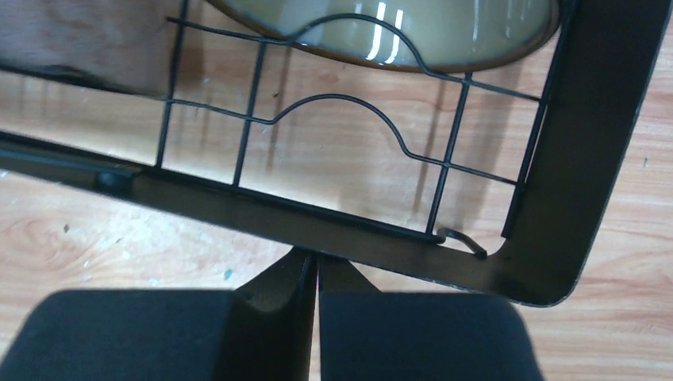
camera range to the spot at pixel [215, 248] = 185 millimetres
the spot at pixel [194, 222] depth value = 184 millimetres
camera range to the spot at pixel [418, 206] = 175 millimetres
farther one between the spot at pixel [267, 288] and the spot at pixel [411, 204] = the spot at pixel [411, 204]
